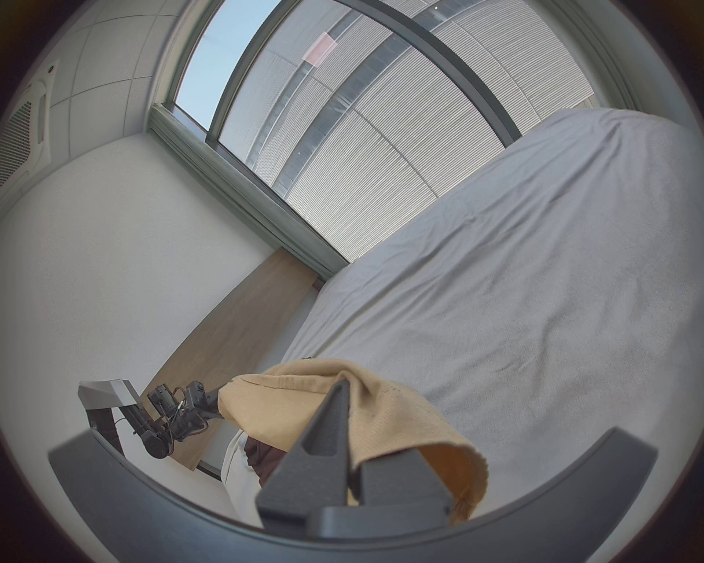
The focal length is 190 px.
For this image, determine the depth of the spot at pixel 215,253. A rough figure will do.
1143 mm
Looking at this photo, what's the depth of the spot at pixel 226,138? A rough figure will do.
1179 mm
What's the camera's distance to the spot at pixel 402,301? A rough figure will do.
528 mm
Estimate, in the real 3D scene, the distance from the spot at pixel 402,301 to the spot at pixel 403,210. A rough figure will do.
875 mm
How far off is the spot at pixel 253,224 from whoever took this picture? A rough figure will do.
1395 mm
Please report the distance between the lens and the spot at pixel 260,368. A rough figure will do.
955 mm
Can you tell if the spot at pixel 376,309 is more than 400 mm away from the camera? Yes or no?
yes
Report the depth value at the spot at pixel 403,210. A rough figure will do.
1197 mm
